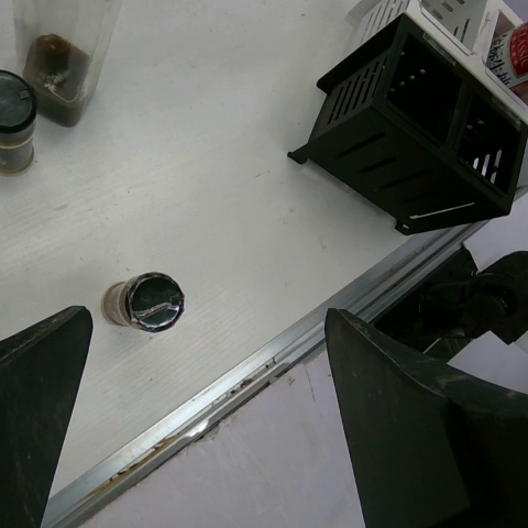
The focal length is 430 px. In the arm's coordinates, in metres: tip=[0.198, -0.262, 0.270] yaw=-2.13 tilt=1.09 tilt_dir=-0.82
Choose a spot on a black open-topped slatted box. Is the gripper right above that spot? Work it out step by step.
Black open-topped slatted box: at (409, 129)
Going straight down, the gripper lands at: (91, 325)
Error right in the picture: about 0.238 m
Error up in the picture: about 0.168 m
Picture right, in the arm's axes = (cos(yaw), sin(yaw)) = (cos(-2.13), sin(-2.13)) = (-0.531, -0.848)
Picture up, in the arm's axes = (-sin(yaw), cos(yaw)) = (0.848, -0.531)
Move = error right * picture right + error up * picture up = 0.238 * (-0.531, -0.848) + 0.168 * (0.848, -0.531) = (0.016, -0.291) m
Target = tip + move = (0.198, -0.262) + (0.016, -0.291) = (0.214, -0.553) m
Distance to move = sqrt(0.016^2 + (-0.291)^2) = 0.291 m
Lined up (within 0.02 m)? 0.291 >= 0.02, so no
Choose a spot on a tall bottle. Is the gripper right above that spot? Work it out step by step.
Tall bottle: at (62, 35)
Going straight down, the gripper lands at: (91, 325)
Error right in the picture: about -0.046 m
Error up in the picture: about 0.170 m
Picture right, in the arm's axes = (cos(yaw), sin(yaw)) = (cos(-2.13), sin(-2.13)) = (-0.531, -0.848)
Picture up, in the arm's axes = (-sin(yaw), cos(yaw)) = (0.848, -0.531)
Move = error right * picture right + error up * picture up = -0.046 * (-0.531, -0.848) + 0.170 * (0.848, -0.531) = (0.169, -0.051) m
Target = tip + move = (0.198, -0.262) + (0.169, -0.051) = (0.367, -0.313) m
Distance to move = sqrt(0.169^2 + (-0.051)^2) = 0.177 m
Lined up (within 0.02 m)? 0.177 >= 0.02, so no
